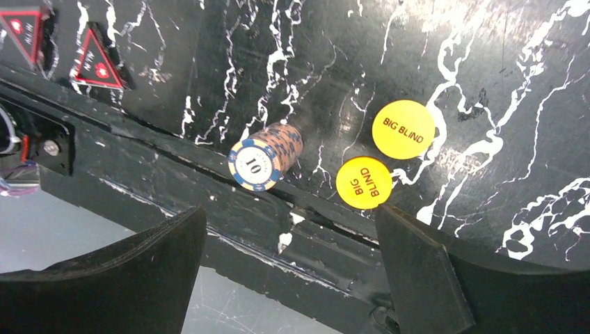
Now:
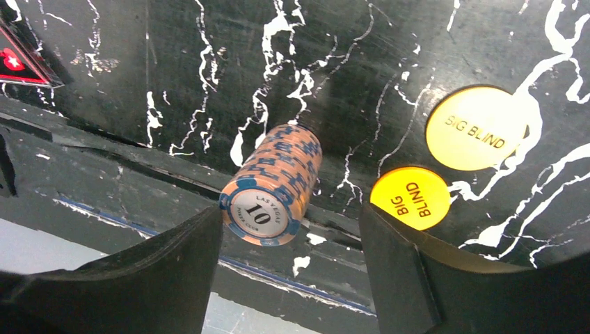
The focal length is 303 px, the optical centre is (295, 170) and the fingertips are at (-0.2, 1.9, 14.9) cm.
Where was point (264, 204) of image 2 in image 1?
[258, 158]
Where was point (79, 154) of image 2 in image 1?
[128, 143]
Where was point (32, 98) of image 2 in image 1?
[106, 98]
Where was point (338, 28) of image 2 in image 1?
[315, 60]
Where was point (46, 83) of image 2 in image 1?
[119, 87]
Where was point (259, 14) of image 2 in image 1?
[266, 49]
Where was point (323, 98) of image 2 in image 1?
[305, 105]
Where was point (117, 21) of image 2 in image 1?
[176, 49]
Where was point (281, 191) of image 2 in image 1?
[269, 148]
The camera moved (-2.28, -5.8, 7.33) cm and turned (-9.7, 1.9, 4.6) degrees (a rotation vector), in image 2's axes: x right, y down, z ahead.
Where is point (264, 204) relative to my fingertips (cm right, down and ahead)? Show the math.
Match in image 1: (258, 158)
Lens distortion: small
Corrected for the turn = (258, 158) rotated by (9.7, -1.9, -4.6) degrees = (244, 109)
Shift in y = 109 - 204 = -95 px
Pixels from centre = 109 - 170 = -61 px
Depth = (focal length * move down - pixels from centre * move ahead) / shift = (303 * (-5.8) - (-61) * 7.33) / (-95) = (-1757.4 - (-447.13)) / (-95) = -1310.27 / (-95) = 13.8 cm
Right of the camera = (x - centre x) * depth / focal length = (264 - 295) * 13.8 / 303 = -1.4 cm
Down from the camera = (y - centre y) * depth / focal length = (204 - 170) * 13.8 / 303 = 1.5 cm
From the fingertips = (right, down, depth) - fingertips = (-1.4, 1.5, 13.8) - (-0.2, 1.9, 14.9) = (-1.2, -0.4, -1.1) cm
Between the fingers? maybe
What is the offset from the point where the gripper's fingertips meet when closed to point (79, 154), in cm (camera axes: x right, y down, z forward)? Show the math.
Match in image 1: (128, 143)
Lens distortion: small
Corrected for the turn = (128, 143) rotated by (9.7, -1.9, -4.6) degrees = (106, 104)
Shift in y = 104 - 154 = -50 px
Pixels from centre = 104 - 170 = -66 px
Depth = (focal length * move down - pixels from centre * move ahead) / shift = (303 * (-5.8) - (-66) * 7.33) / (-50) = (-1757.4 - (-483.78)) / (-50) = -1273.62 / (-50) = 25.5 cm
Right of the camera ~ -18.4 cm
Down from the camera ~ -1.3 cm
From the fingertips = (right, down, depth) - fingertips = (-18.4, -1.3, 25.5) - (-0.2, 1.9, 14.9) = (-18.2, -3.2, 10.6) cm
Between the fingers? no
